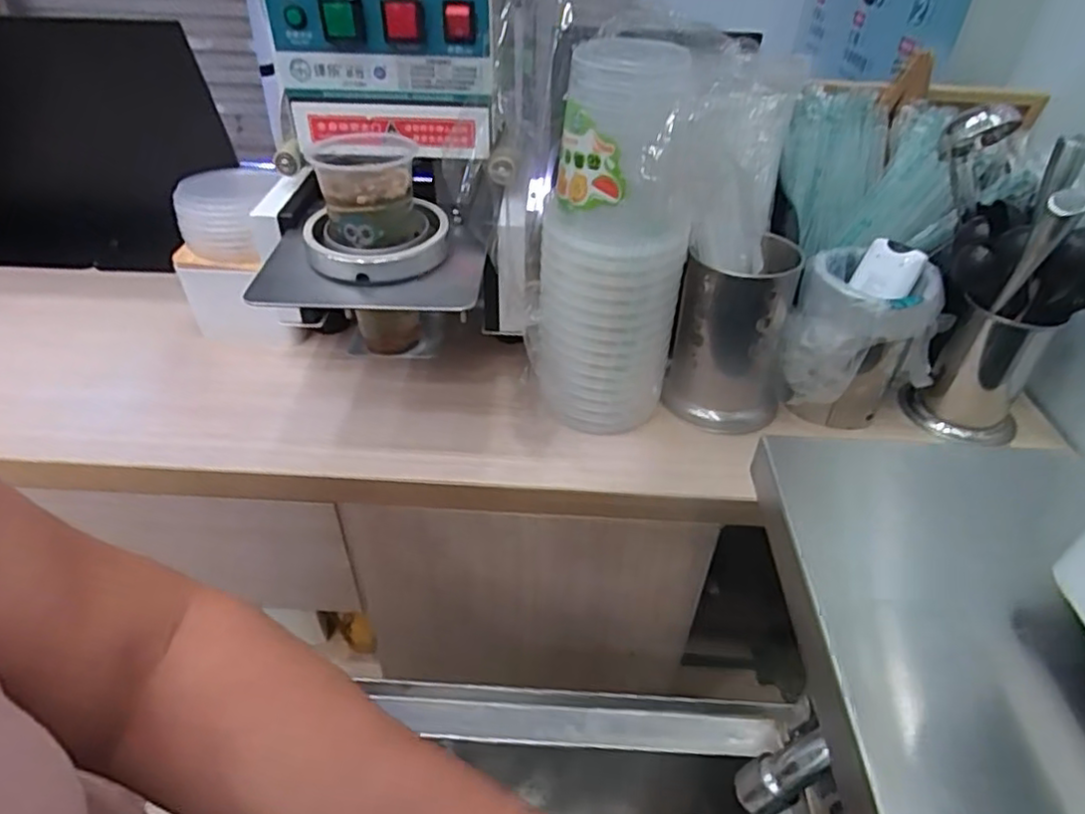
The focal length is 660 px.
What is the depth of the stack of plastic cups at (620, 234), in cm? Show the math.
Endpoints: (635, 39), (593, 434)
Actual size: about 34.5 cm
Apparent size = sqrt((635 - 593)^2 + (434 - 39)^2) = 397 px
Distance from the camera = focal length * actual size / apparent size = 660 * 34.5 / 397 = 57.4 cm
